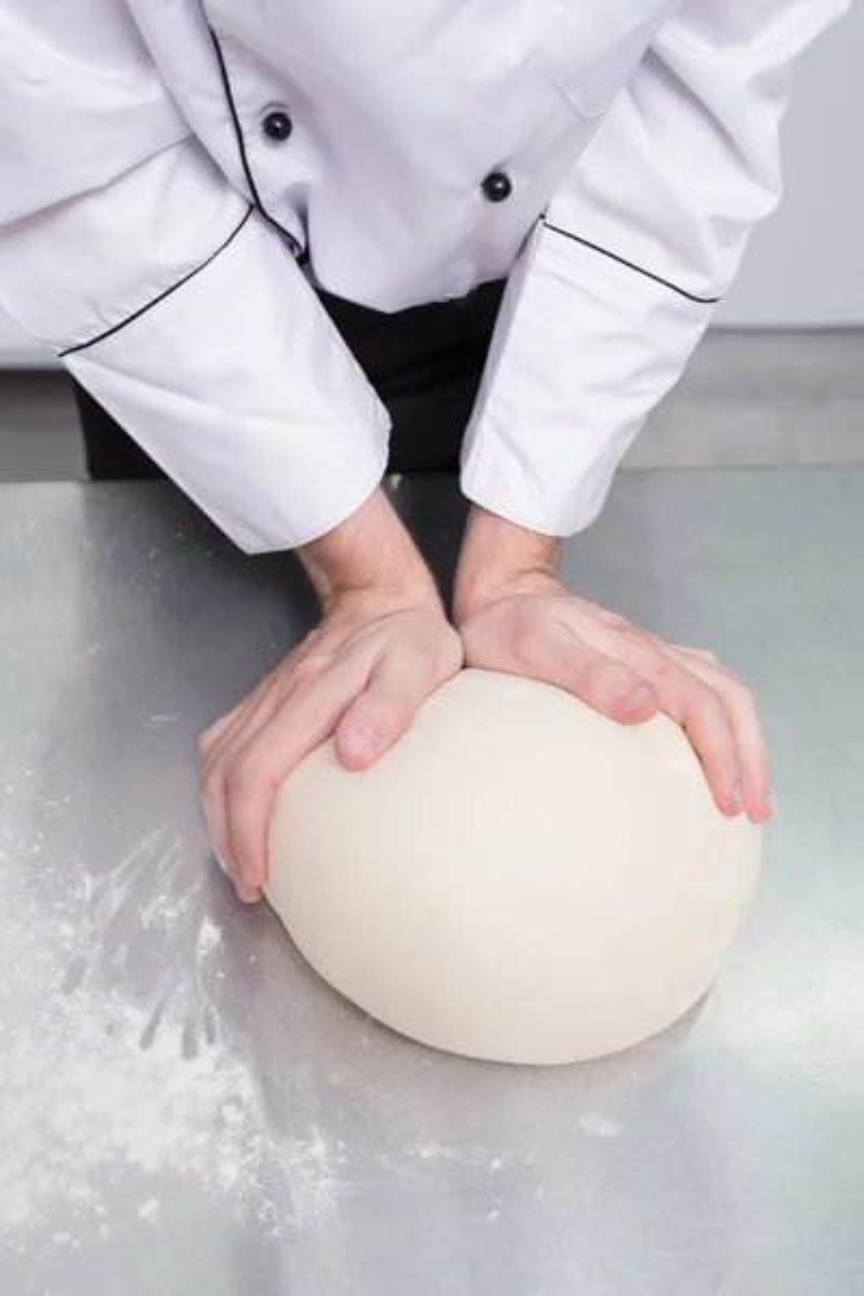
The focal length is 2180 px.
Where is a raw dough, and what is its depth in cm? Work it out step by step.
Position in the image: (513, 873)
Opposite edges: (271, 860), (750, 891)
Span in the image = √((750 - 271)² + (891 - 860)²) = 480 px
True span ≈ 26.0 cm
Depth = focal length × true span / span in the image = 2180 × 26.0 / 480 = 118.1 cm
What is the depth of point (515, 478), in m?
1.330
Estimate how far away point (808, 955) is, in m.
1.264
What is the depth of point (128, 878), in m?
1.282
